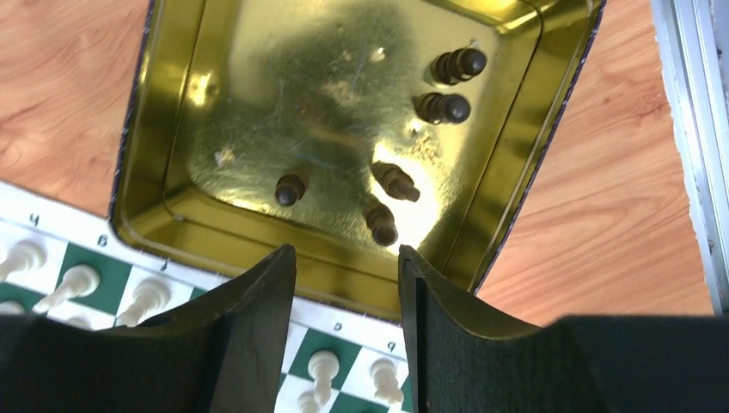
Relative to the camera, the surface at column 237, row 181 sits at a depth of 20.9 centimeters.
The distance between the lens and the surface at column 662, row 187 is 22.6 centimeters.
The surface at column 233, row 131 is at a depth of 20.2 centimeters.
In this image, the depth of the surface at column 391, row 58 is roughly 19.8 centimeters.
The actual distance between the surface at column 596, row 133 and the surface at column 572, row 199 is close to 4.0 centimeters.
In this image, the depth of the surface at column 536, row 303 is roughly 24.0 centimeters.
